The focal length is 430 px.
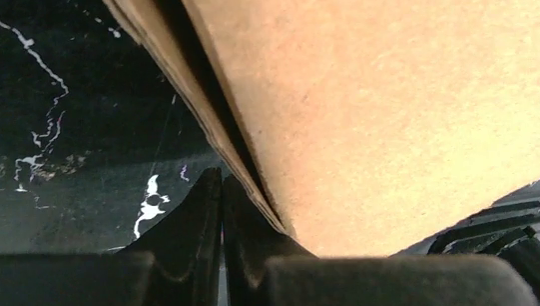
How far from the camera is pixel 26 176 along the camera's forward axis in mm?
129

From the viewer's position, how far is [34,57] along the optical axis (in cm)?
10.3

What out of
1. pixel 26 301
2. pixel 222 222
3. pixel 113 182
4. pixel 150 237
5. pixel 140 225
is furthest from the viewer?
pixel 140 225

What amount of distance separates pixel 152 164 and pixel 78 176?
0.03 meters

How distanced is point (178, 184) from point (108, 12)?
3.05 inches

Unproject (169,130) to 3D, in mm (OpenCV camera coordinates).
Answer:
(-34, -8, 142)

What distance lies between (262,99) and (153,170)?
3.23 inches

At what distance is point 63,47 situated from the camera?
0.10m

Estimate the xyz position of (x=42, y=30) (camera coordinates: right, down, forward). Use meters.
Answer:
(-0.056, -0.030, 0.099)

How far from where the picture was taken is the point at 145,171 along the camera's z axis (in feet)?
0.50

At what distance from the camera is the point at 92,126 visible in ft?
0.42

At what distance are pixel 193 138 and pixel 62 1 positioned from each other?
6.6 cm

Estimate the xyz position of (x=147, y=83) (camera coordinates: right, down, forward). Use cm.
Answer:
(-3.7, -2.1, 12.5)

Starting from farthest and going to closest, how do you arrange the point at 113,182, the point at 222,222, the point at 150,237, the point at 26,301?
the point at 113,182
the point at 222,222
the point at 150,237
the point at 26,301

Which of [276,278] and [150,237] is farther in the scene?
[150,237]

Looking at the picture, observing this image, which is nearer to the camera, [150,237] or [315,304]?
[315,304]

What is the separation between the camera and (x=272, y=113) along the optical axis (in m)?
0.09

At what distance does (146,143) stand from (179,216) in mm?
50

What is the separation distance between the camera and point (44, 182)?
13.4 cm

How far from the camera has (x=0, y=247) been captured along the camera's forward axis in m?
0.15

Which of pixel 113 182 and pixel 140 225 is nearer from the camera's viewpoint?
pixel 113 182

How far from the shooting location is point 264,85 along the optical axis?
0.08 m
